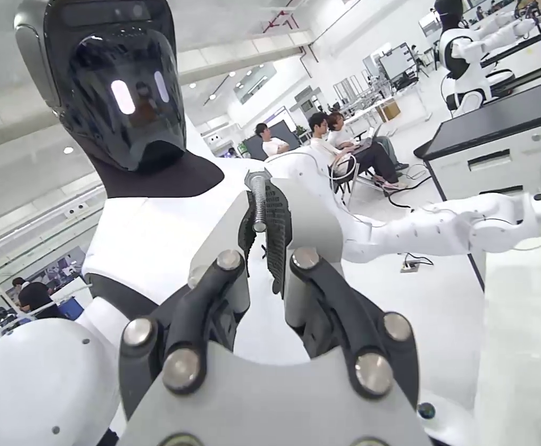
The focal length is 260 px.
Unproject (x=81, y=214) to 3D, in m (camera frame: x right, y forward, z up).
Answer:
(-3.615, 4.883, 0.146)

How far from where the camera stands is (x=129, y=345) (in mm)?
70

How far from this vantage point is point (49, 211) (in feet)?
15.763

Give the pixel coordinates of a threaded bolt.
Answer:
(256, 205)

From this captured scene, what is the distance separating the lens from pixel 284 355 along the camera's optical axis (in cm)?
31.6

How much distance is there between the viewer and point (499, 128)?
2.208 feet

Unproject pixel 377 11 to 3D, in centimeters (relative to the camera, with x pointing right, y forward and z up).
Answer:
(231.0, 485.7, 461.0)

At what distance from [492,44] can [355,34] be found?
5.468 meters

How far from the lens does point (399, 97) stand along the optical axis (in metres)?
4.332

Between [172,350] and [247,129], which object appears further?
[247,129]

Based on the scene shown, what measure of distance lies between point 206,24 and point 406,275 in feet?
18.233

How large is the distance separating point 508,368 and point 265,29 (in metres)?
7.294

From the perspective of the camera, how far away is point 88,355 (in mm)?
261

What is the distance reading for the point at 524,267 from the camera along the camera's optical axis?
0.504m

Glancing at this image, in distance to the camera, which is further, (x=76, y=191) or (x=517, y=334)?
(x=76, y=191)

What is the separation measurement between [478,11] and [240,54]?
4.751 metres

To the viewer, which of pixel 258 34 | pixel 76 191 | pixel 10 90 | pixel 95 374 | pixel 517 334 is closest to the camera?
pixel 95 374

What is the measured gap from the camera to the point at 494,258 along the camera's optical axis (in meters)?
0.564
